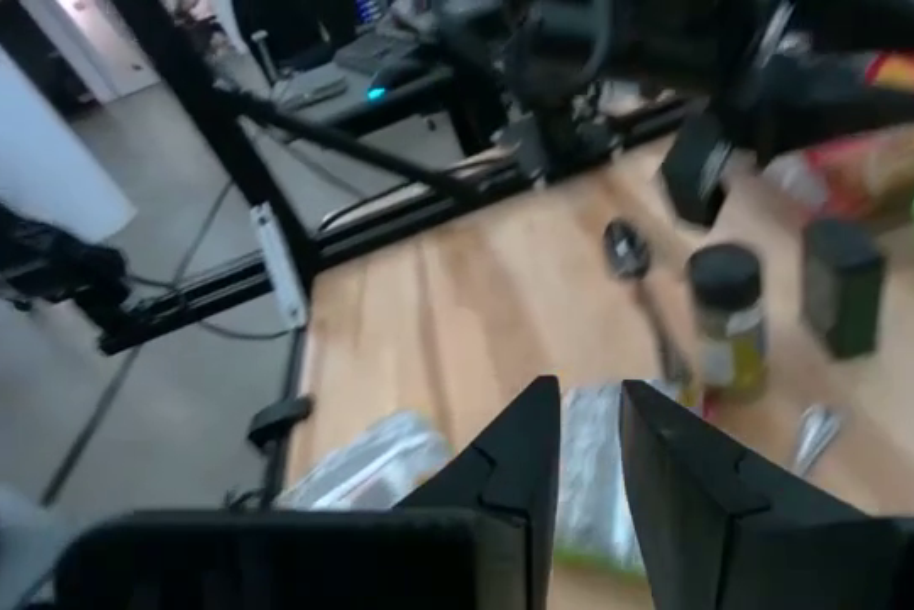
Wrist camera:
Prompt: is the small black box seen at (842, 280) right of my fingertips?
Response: Yes

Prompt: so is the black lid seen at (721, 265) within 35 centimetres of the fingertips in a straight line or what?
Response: Yes

